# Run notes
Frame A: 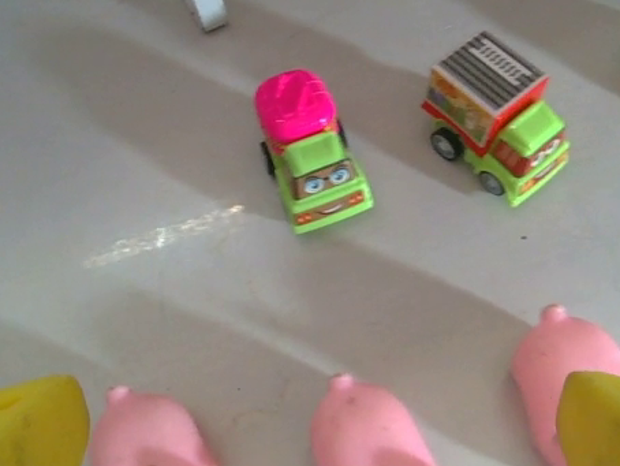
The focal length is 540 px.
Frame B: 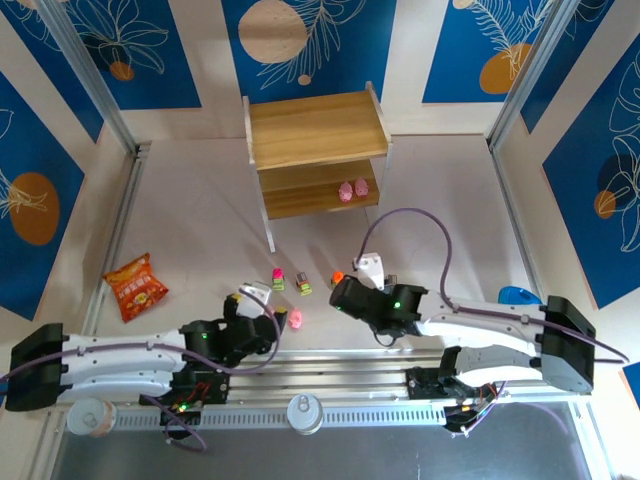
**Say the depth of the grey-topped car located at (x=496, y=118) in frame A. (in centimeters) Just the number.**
16.6

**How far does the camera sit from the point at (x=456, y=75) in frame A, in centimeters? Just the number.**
17.2

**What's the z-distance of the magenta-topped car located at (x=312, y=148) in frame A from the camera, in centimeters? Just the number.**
17.3

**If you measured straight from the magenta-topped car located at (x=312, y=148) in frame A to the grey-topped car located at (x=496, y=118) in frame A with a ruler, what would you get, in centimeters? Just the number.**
5.9

